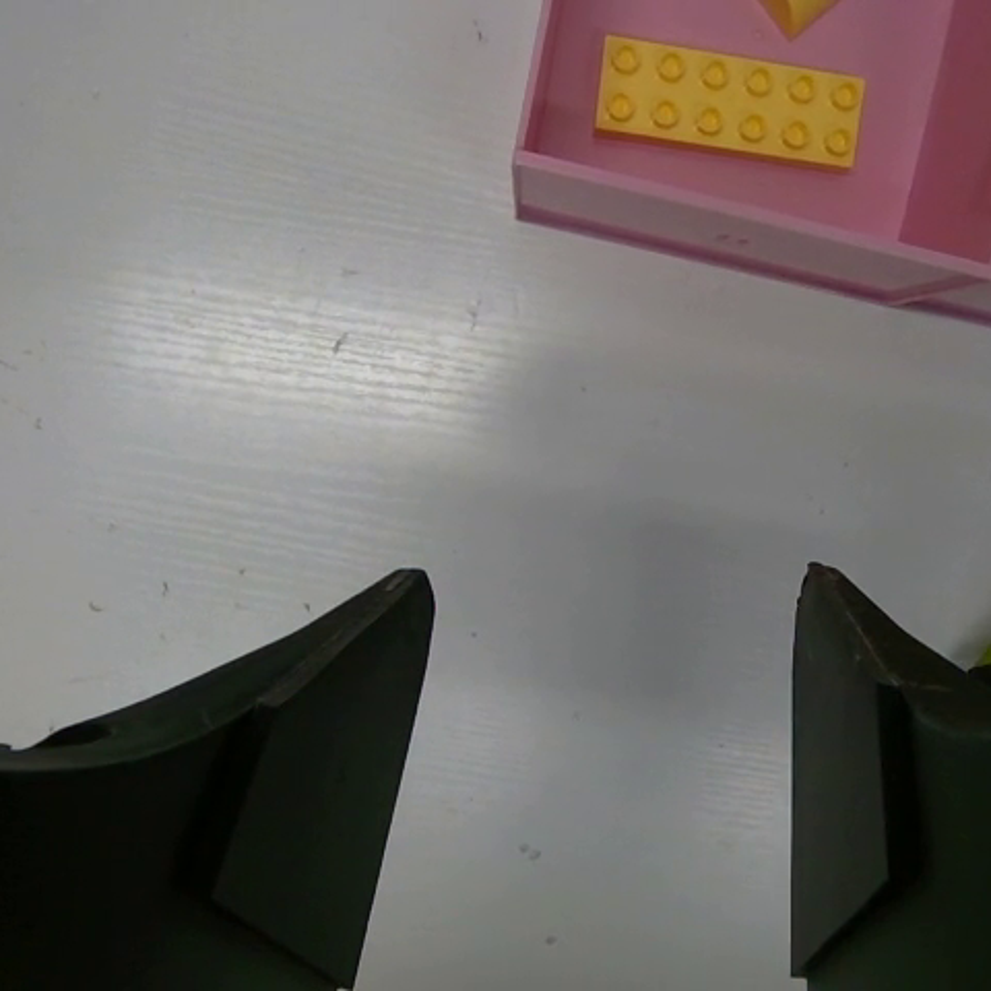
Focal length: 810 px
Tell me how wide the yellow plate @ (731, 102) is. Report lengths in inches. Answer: ~1.3in
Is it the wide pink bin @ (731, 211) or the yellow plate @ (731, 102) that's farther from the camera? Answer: the yellow plate
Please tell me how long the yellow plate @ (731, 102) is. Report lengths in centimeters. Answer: ~9.6cm
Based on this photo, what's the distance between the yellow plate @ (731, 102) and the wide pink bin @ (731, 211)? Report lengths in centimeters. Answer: ~8.1cm
